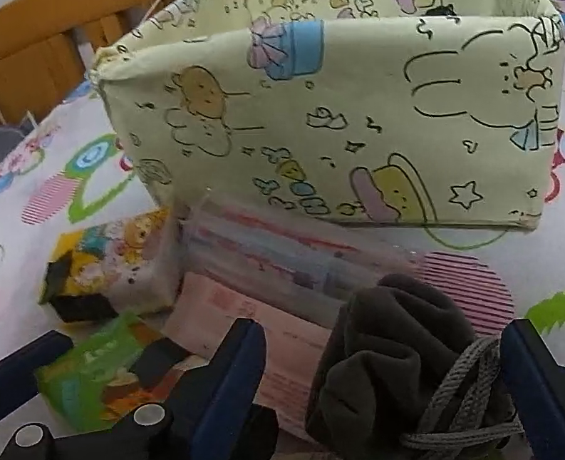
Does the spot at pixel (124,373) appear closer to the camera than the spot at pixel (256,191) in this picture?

Yes

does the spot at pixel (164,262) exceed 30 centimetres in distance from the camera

No

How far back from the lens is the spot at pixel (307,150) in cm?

17.5 centimetres

